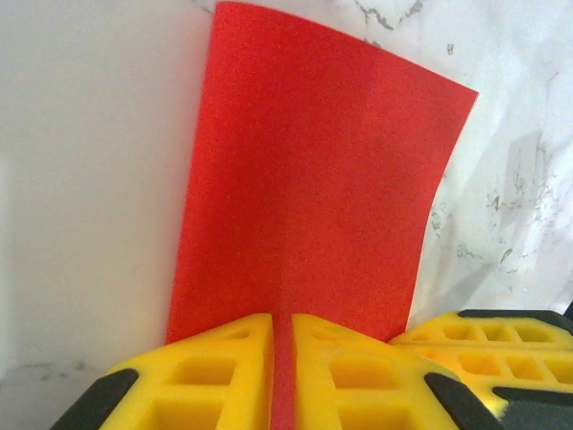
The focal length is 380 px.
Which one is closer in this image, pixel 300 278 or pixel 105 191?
pixel 105 191

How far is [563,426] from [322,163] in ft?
0.321

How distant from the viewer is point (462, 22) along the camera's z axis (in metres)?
0.119

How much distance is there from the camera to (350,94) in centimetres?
9.1

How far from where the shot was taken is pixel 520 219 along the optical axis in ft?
0.662

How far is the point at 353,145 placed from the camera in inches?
3.81

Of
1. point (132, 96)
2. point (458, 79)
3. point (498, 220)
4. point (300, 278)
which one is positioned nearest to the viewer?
point (132, 96)

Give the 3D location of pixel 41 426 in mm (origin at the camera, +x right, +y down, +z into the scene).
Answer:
(-42, 36, 62)

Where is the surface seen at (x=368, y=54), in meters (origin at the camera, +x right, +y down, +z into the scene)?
(0.020, -0.039, 0.091)

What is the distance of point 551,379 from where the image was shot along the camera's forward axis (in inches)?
4.38

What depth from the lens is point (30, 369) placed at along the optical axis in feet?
0.193

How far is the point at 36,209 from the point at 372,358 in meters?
0.061

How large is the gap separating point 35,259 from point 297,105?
0.187ft

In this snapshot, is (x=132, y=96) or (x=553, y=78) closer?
(x=132, y=96)

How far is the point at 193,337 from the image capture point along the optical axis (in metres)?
0.075

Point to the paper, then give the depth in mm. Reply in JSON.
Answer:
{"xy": [317, 179], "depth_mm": 91}

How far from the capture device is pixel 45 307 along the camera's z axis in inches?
2.30

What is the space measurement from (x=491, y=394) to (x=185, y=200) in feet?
0.333
